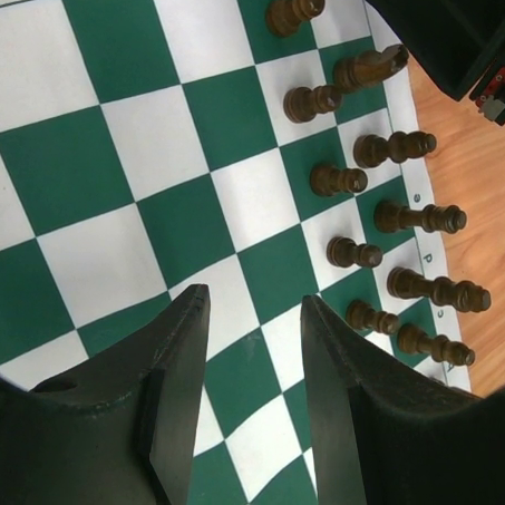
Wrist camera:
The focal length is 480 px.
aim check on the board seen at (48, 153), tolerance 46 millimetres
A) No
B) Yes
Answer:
A
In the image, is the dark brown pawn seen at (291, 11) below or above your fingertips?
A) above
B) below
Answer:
A
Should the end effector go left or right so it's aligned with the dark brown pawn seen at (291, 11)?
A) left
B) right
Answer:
B
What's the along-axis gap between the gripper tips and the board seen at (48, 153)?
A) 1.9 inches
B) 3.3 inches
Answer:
A
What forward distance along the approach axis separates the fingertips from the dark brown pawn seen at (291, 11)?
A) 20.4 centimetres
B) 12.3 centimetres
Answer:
B
